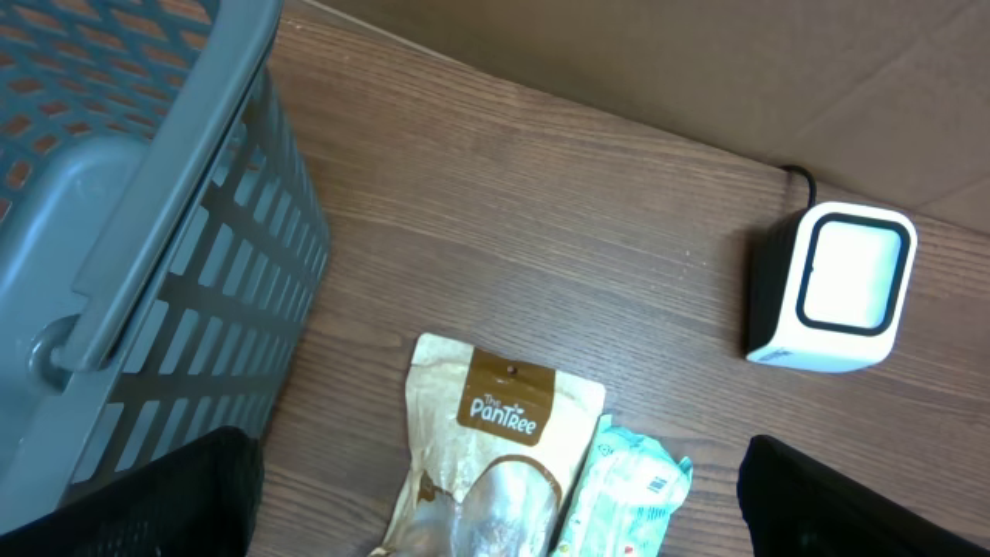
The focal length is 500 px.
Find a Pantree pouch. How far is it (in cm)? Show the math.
Pixel: (503, 412)
Edge pixels: (410, 446), (570, 486)
Apparent size = sqrt((570 - 410)^2 + (486 - 446)^2) = 165 px
Physical size: about 12.3 cm
Depth = focal length * physical size / apparent size = 500 * 12.3 / 165 = 37.3 cm
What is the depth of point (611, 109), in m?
0.460
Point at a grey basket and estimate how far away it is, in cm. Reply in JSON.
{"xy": [166, 234], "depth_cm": 14.9}
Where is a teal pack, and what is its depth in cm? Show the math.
Pixel: (634, 485)
Edge pixels: (578, 484), (670, 517)
Apparent size = sqrt((670 - 578)^2 + (517 - 484)^2) = 98 px
Physical size: about 7.5 cm
Depth = focal length * physical size / apparent size = 500 * 7.5 / 98 = 38.3 cm
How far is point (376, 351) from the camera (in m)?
0.404
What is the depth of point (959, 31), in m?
0.296
